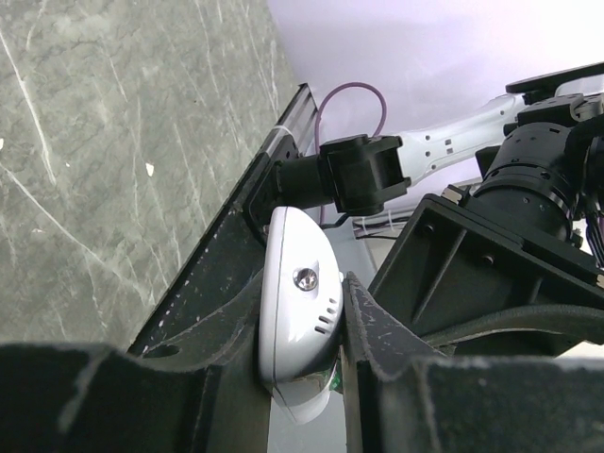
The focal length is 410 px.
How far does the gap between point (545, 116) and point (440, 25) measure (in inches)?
16.45

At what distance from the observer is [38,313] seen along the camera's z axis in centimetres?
21.5

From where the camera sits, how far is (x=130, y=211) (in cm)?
28.7

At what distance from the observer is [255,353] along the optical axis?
9.3 cm

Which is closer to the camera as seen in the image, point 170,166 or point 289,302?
point 289,302

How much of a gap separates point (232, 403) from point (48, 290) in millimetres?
194

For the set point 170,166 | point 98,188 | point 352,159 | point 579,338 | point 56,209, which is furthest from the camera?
point 352,159

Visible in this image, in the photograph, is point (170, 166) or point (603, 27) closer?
point (170, 166)

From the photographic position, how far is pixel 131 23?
32.5 centimetres

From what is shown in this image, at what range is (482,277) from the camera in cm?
17.9

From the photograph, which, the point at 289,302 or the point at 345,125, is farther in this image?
the point at 345,125

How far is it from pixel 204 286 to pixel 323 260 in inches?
10.28

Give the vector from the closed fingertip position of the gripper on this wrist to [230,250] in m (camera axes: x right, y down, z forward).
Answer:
(-0.070, 0.004, 0.240)

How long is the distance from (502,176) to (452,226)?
0.246ft

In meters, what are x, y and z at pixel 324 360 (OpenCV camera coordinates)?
(0.005, 0.031, 0.093)

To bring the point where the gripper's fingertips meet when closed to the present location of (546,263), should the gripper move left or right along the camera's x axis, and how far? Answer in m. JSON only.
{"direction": "right", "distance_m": 0.102}

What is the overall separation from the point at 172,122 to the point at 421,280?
0.852 ft

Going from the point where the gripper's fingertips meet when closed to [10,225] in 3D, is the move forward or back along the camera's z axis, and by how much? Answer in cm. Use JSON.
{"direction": "forward", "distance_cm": 6.2}

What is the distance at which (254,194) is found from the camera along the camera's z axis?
1.436 feet

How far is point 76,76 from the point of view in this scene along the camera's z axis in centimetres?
26.6

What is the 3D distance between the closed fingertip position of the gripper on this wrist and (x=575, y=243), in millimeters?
162

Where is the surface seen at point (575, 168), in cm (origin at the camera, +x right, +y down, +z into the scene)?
(16.1, -3.4, 22.9)

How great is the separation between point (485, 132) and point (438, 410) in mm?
489

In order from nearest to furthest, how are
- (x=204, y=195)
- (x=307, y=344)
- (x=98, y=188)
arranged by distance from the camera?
(x=307, y=344) < (x=98, y=188) < (x=204, y=195)

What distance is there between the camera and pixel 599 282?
0.17m

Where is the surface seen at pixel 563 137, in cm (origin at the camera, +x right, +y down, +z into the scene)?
(16.2, -5.5, 24.1)

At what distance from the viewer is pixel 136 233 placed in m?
0.29
